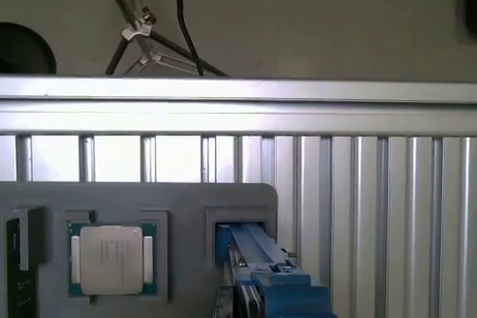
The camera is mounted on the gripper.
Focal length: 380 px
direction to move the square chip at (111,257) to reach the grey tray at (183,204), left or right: right
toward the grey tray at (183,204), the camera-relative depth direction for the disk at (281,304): farther
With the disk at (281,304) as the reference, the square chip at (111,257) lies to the left in the picture.
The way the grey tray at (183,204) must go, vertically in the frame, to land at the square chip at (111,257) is down.
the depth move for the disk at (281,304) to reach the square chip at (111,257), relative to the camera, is farther
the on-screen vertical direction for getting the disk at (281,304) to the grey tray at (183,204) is up
